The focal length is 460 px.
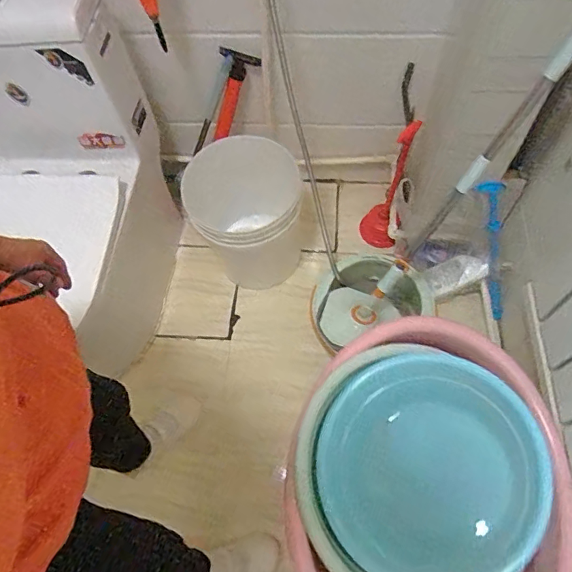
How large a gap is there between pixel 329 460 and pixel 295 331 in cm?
57.3

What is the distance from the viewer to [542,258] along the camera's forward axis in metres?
1.21

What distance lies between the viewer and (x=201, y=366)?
4.600 feet

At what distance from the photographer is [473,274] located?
4.254 feet

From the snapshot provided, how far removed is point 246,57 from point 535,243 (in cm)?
90.8

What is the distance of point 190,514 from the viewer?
1.25 m

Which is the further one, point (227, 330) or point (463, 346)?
point (227, 330)

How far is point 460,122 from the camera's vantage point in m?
1.13

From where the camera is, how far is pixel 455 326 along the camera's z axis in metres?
0.92

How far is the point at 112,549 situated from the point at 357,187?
1.22 metres

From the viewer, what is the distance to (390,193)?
1401 millimetres

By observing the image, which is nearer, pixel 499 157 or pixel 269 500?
pixel 499 157

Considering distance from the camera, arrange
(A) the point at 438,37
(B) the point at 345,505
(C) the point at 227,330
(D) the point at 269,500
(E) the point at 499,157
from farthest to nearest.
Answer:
1. (C) the point at 227,330
2. (D) the point at 269,500
3. (E) the point at 499,157
4. (A) the point at 438,37
5. (B) the point at 345,505

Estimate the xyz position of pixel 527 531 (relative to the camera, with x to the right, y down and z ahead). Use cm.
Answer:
(37.1, 37.5, 71.5)

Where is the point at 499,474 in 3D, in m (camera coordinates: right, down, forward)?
(0.353, 0.310, 0.765)

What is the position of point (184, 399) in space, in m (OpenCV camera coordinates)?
(-0.286, 0.318, 1.346)

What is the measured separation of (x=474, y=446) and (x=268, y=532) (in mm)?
643

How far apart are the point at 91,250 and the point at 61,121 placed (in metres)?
0.32

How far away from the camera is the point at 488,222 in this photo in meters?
1.28

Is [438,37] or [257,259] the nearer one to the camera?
[438,37]

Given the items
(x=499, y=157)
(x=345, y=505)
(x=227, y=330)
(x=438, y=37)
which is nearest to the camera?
(x=345, y=505)

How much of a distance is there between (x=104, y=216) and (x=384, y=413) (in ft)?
2.75

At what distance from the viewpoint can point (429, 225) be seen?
133.2cm
